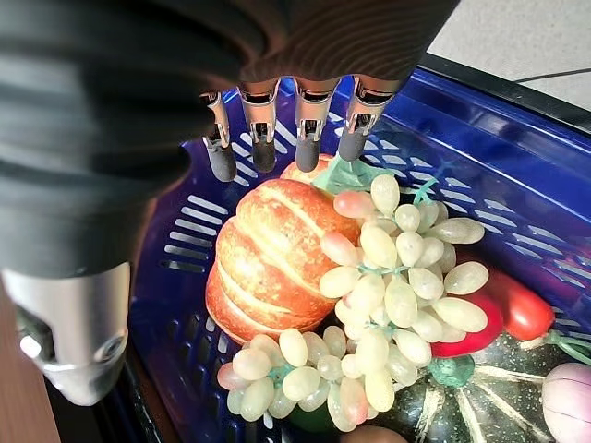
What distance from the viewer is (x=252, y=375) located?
223mm

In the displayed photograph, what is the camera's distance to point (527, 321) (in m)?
0.246

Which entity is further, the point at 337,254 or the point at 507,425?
the point at 507,425

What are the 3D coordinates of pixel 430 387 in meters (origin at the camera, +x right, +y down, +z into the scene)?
(0.144, 0.147, 0.286)

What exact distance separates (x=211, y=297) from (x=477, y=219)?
0.230 meters

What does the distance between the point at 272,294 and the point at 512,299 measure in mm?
203

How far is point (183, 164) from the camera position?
64 millimetres

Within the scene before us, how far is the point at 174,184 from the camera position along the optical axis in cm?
6.4

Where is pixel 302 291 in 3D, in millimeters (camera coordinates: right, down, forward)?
(17, 44, 230)

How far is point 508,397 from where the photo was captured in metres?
0.269

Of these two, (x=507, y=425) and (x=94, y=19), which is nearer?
(x=94, y=19)

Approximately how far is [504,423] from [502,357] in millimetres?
58

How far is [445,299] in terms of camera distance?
0.203 meters

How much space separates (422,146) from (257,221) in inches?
5.07

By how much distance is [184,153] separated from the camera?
65 mm

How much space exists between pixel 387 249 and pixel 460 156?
7.1cm

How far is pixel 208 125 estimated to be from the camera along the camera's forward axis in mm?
66

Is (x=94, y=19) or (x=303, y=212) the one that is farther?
(x=303, y=212)

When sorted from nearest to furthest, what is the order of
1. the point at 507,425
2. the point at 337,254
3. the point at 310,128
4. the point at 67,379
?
the point at 67,379
the point at 310,128
the point at 337,254
the point at 507,425

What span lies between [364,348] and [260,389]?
85 millimetres

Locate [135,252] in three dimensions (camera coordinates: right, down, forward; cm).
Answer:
(-3.3, 0.4, 6.7)

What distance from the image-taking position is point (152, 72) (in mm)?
48

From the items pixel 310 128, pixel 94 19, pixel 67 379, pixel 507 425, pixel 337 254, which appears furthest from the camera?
pixel 507 425
